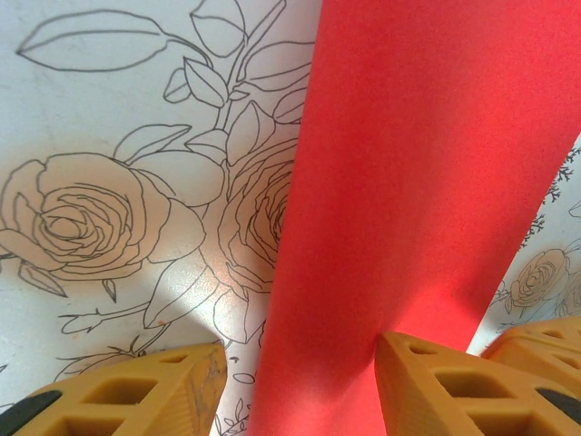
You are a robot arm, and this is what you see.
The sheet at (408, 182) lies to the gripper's right.
